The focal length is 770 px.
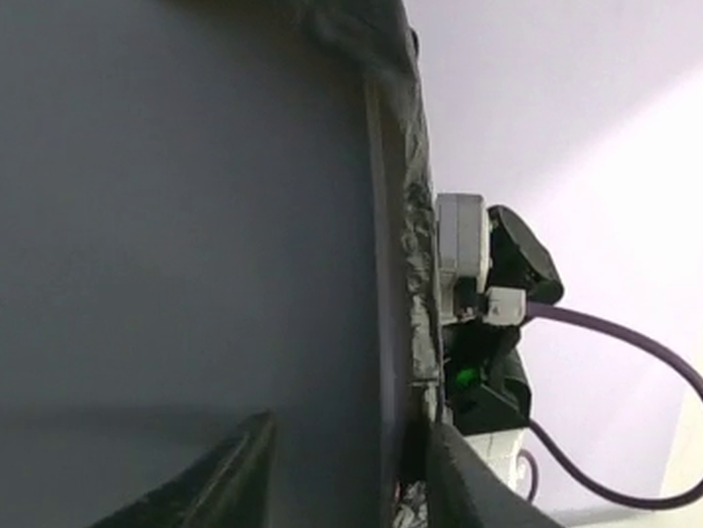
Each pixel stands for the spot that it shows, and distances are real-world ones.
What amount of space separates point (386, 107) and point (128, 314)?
0.069m

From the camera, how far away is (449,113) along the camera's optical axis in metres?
0.903

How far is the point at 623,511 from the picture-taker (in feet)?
3.729

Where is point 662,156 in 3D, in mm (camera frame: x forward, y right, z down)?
(956, 386, -132)

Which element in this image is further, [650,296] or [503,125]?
[650,296]

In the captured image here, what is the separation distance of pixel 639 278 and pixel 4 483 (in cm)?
95.5

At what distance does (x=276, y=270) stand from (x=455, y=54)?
768mm

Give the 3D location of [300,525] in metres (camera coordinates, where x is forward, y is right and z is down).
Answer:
(0.159, -0.011, 0.055)

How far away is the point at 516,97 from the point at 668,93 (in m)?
0.191

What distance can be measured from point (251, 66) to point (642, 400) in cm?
101.0

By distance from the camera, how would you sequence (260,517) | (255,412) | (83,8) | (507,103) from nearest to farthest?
(260,517) < (255,412) < (83,8) < (507,103)

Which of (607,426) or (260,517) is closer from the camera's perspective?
(260,517)

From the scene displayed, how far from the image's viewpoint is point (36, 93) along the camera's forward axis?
0.606ft

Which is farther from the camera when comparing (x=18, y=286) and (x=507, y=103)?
(x=507, y=103)

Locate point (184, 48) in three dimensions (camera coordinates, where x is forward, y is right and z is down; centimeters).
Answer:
(18.4, -3.8, -4.9)

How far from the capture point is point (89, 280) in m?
0.169

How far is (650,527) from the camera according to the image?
1162mm

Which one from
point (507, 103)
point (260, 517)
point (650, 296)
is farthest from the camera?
point (650, 296)

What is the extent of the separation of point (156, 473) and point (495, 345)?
365mm

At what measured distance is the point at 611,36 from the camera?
90.2cm

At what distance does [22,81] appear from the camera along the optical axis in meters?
0.186

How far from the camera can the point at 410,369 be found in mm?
158

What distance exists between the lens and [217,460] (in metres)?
0.117
